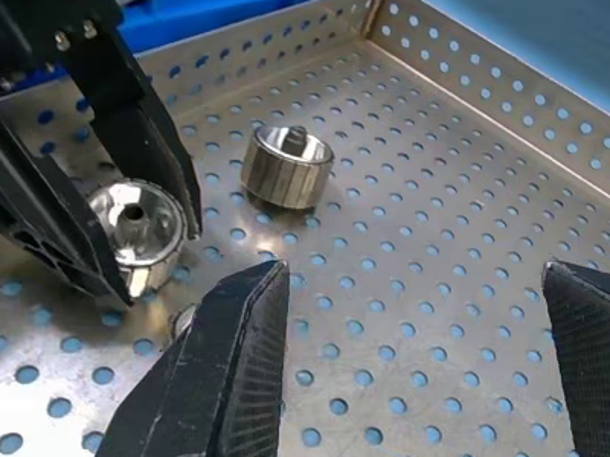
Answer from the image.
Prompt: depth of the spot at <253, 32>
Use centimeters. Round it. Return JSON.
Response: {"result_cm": 28}

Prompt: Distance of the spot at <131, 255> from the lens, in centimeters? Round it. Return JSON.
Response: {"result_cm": 19}

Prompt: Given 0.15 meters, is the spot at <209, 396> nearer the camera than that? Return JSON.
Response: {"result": true}

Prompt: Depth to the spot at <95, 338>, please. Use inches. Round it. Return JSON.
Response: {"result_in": 8}

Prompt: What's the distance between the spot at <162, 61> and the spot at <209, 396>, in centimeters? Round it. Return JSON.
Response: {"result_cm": 20}

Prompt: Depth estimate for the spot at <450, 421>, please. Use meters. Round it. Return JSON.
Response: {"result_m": 0.20}

